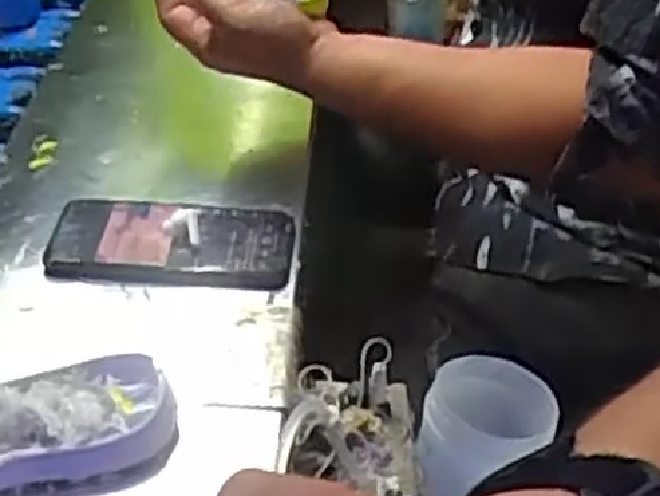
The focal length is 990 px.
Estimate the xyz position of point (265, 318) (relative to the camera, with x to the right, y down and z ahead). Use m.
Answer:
(-0.040, 0.042, 0.595)

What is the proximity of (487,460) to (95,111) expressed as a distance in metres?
0.432

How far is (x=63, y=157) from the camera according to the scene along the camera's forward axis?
0.746m

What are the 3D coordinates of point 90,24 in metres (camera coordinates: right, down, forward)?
(-0.230, -0.214, 0.922)

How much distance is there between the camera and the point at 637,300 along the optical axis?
0.780 metres

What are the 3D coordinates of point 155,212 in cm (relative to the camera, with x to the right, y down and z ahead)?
(-11.9, -2.4, 66.3)

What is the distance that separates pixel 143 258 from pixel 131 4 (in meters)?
0.436

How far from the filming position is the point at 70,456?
0.484 metres

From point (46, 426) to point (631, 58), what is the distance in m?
0.382

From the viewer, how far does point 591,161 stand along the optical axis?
2.029 feet

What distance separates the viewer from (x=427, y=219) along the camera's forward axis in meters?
1.210

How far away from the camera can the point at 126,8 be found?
3.176ft

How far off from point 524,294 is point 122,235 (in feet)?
1.034

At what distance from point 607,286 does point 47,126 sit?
45.1cm

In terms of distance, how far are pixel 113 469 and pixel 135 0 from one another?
0.616 metres

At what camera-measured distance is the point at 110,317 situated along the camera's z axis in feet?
1.981

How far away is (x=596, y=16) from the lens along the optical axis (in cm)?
60.4

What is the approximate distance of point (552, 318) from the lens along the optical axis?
2.505 feet
